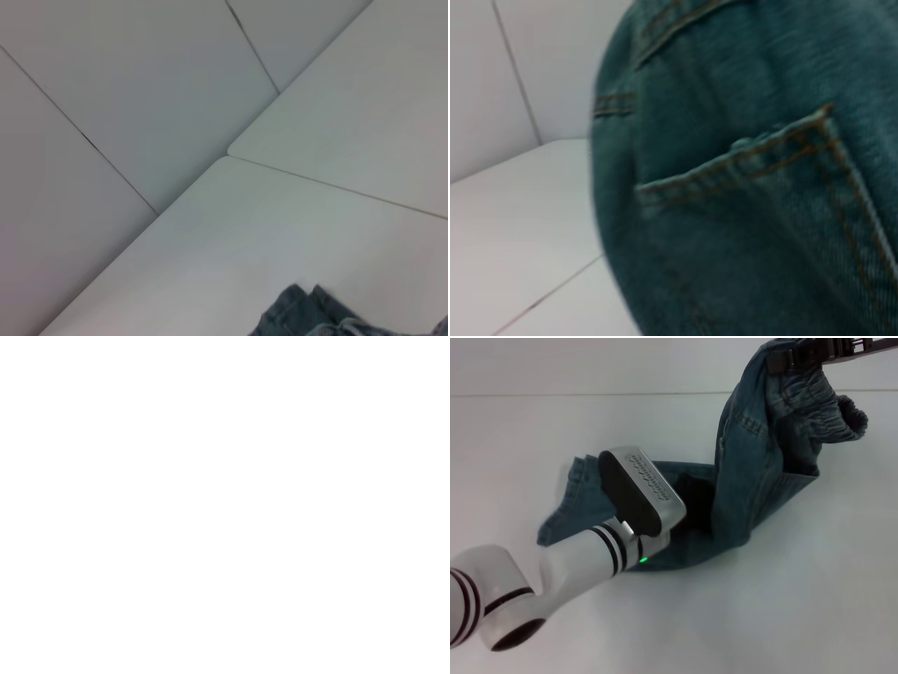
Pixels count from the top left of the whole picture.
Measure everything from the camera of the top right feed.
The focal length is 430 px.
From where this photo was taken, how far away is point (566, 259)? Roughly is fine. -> 46 cm
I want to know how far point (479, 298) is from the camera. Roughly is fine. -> 42 cm
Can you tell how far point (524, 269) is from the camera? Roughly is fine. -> 46 cm
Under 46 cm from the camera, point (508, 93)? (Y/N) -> N
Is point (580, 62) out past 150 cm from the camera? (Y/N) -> N
